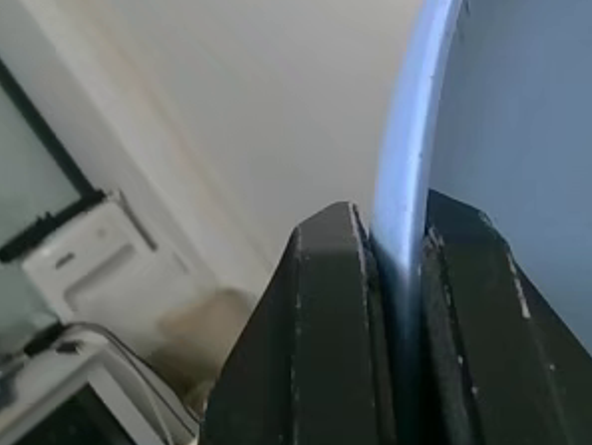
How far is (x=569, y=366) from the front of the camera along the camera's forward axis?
67 millimetres

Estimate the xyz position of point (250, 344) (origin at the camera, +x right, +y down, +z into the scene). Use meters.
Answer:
(-0.004, 0.011, 0.070)

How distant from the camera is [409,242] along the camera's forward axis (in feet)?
0.255

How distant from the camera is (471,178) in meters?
0.114

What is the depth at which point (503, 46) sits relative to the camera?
119mm

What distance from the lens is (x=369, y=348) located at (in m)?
0.068

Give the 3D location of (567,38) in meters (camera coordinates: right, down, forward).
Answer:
(0.045, -0.031, 0.130)

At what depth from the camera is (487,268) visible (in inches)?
2.88

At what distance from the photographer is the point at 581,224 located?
12.8cm

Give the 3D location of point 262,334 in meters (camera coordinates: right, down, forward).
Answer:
(-0.003, 0.010, 0.071)

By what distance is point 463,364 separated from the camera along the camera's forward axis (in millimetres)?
66

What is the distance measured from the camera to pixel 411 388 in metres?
0.074
